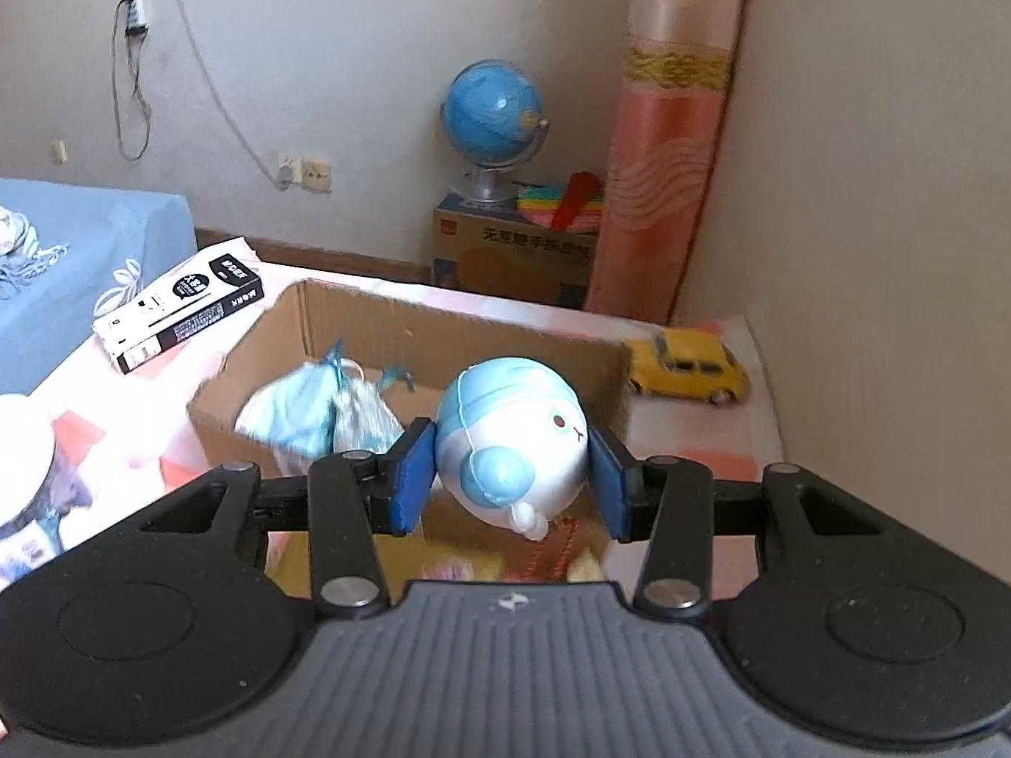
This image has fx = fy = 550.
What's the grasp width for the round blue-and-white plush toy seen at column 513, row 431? 4.2 cm
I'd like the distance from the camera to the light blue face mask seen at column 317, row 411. 29.9 cm
